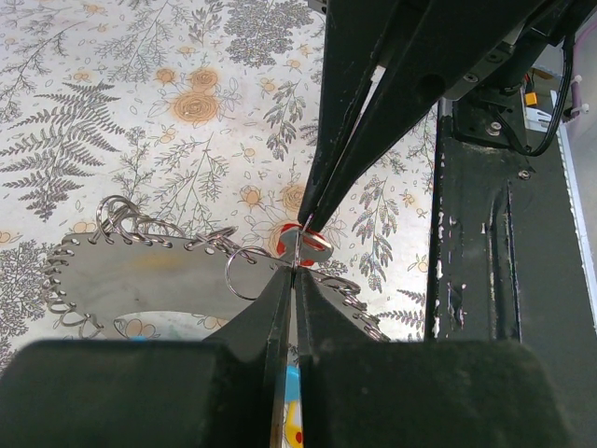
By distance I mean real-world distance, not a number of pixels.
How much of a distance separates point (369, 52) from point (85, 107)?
0.327m

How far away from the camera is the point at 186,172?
308 mm

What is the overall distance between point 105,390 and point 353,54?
0.104 meters

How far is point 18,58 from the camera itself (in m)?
0.360

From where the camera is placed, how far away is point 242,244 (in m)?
0.280

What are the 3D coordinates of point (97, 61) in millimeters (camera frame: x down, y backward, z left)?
(-172, -368, 209)

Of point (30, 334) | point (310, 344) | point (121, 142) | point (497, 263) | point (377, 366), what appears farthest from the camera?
point (121, 142)

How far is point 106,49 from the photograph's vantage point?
378 millimetres

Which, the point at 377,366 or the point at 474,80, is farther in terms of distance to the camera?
the point at 474,80

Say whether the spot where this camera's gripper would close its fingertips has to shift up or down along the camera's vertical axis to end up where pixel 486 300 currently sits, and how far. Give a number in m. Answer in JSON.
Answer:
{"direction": "down", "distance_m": 0.035}

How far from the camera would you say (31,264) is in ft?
0.844

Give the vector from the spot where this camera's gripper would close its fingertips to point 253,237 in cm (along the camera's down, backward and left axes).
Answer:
(-1.2, -13.4, 3.3)

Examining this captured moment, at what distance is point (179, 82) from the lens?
36.2cm

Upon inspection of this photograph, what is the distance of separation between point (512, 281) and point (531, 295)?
0.63 inches

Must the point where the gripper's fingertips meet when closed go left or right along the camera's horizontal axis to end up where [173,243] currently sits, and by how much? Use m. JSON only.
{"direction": "left", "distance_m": 0.052}

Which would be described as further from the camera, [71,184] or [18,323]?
[71,184]

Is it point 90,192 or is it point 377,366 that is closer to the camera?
point 377,366

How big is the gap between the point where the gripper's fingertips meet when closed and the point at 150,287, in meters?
0.083

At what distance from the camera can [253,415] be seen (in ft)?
0.185

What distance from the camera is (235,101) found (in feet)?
1.168

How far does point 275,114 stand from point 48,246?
0.222 meters

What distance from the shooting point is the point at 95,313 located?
0.696 ft

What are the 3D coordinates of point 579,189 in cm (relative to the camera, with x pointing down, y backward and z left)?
(-3.6, -33.2, -25.9)

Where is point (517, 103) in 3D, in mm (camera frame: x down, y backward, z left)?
(-132, -376, -227)

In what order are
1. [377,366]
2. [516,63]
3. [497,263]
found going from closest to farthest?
[377,366]
[497,263]
[516,63]

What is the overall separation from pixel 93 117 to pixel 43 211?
104 millimetres

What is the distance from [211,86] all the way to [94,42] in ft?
0.466
